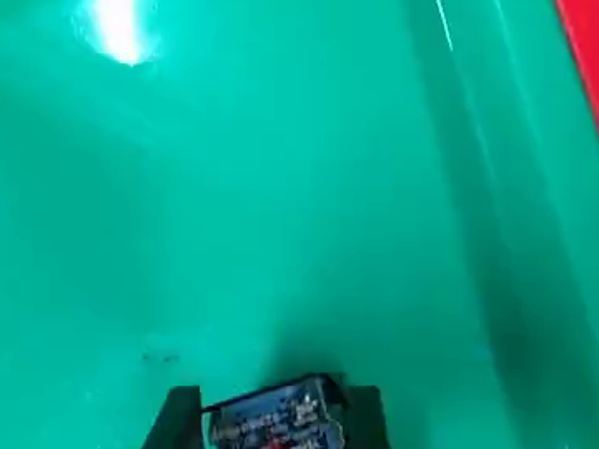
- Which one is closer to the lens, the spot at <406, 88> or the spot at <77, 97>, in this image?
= spot at <406, 88>
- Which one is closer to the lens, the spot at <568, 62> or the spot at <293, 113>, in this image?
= spot at <568, 62>
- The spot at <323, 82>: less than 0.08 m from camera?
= No.
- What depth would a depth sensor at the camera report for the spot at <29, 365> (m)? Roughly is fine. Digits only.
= 0.21
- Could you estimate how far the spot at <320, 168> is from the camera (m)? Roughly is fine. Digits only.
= 0.19
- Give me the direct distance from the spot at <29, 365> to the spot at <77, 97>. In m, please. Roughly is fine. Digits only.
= 0.09
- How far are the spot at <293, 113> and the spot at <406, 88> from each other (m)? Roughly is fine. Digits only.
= 0.04
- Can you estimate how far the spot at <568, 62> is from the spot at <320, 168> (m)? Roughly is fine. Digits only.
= 0.07
